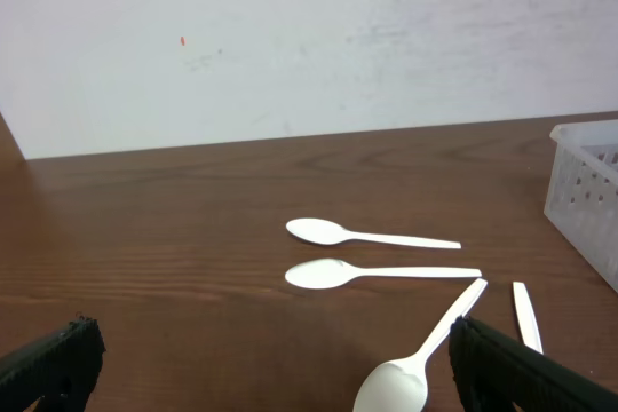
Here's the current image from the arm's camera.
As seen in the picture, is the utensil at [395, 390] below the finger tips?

Yes.

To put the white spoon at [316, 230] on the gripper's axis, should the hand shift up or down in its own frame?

Down.

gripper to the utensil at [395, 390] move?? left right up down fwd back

Right by 81 mm, down by 141 mm, forward by 93 mm.

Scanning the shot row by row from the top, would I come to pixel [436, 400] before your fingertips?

No.

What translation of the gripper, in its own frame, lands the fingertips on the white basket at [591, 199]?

Right by 258 mm, down by 53 mm, forward by 199 mm.

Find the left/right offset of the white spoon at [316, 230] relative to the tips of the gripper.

Right by 46 mm.

